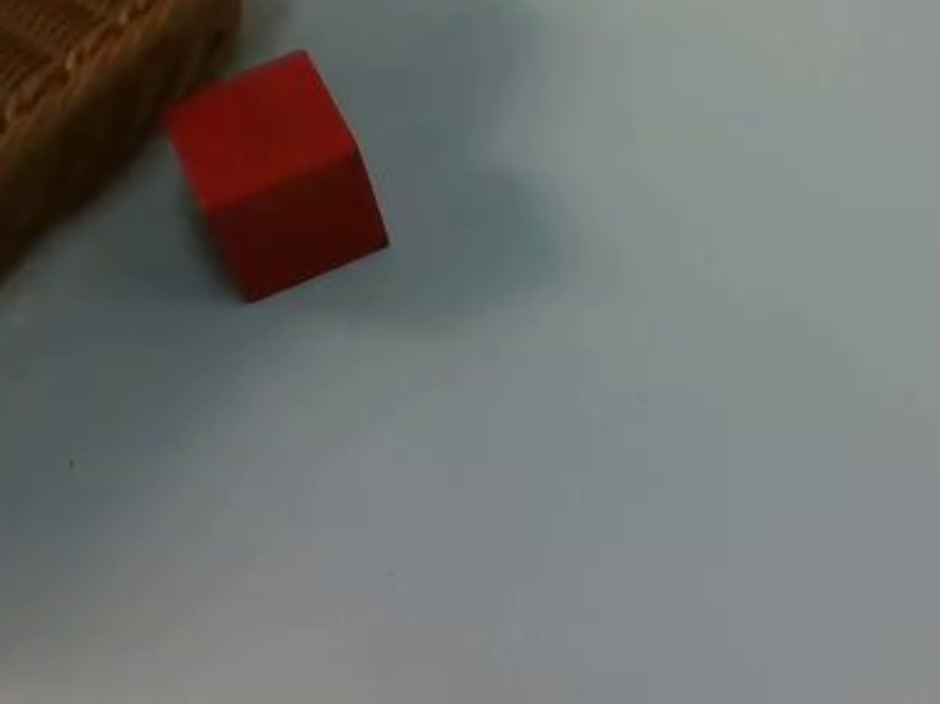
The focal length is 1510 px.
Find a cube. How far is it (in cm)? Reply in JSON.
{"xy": [279, 170], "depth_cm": 44.8}
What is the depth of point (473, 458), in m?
0.442
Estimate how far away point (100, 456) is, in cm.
45.5
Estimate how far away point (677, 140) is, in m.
0.506
